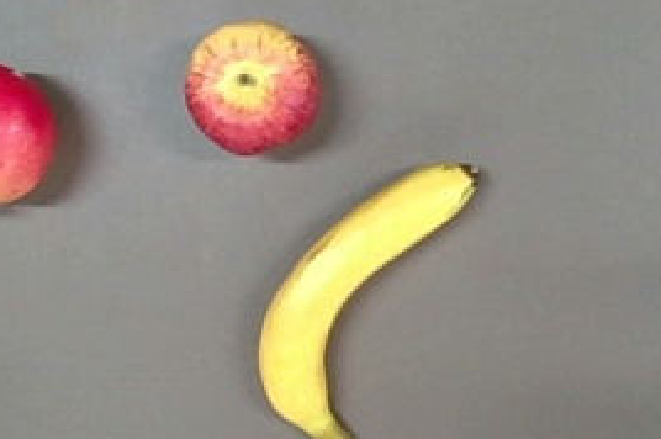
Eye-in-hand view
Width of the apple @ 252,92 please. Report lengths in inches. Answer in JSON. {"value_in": 3}
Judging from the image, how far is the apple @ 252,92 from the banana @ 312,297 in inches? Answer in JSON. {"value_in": 5}
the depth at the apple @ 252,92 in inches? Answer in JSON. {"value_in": 20}
